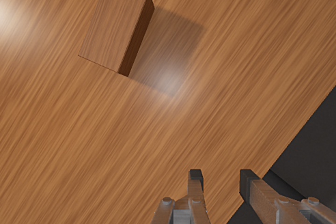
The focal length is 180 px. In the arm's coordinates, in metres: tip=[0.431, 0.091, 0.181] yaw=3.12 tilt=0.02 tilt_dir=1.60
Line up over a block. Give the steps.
Block: at (117, 25)
Going straight down, the gripper lands at: (202, 142)
Gap right in the image: about -0.103 m
Gap up in the image: about 0.145 m
Image right, in the arm's axes = (cos(yaw), sin(yaw)) = (cos(3.12), sin(3.12)) = (-1.000, 0.022)
Image up, in the arm's axes = (-sin(yaw), cos(yaw)) = (-0.022, -1.000)
Move = gap right * image right + gap up * image up = -0.103 * (-1.000, 0.022) + 0.145 * (-0.022, -1.000) = (0.100, -0.147) m
Target = tip + move = (0.431, 0.091) + (0.100, -0.147) = (0.531, -0.056) m
Distance to move = sqrt(0.100^2 + (-0.147)^2) = 0.178 m
Lined up to begin with (within 0.02 m)? 0.178 >= 0.02, so no
